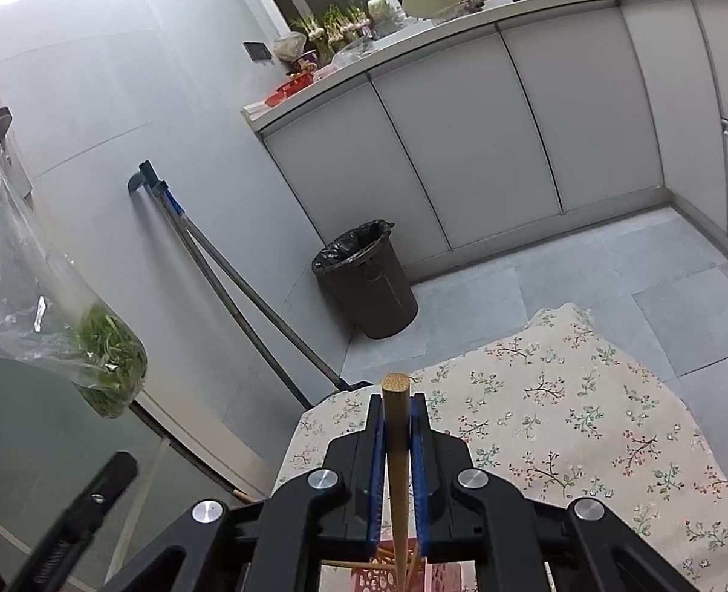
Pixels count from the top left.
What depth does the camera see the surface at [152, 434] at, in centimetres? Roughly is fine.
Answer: 45 centimetres.
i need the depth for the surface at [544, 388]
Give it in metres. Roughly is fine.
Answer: 0.44 metres.
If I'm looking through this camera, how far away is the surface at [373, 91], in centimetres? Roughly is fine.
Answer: 100 centimetres.
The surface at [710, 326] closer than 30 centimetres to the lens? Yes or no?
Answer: No.
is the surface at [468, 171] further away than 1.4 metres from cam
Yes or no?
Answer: No.
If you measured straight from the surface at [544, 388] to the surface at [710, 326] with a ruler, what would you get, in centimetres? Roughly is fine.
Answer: 58 centimetres.
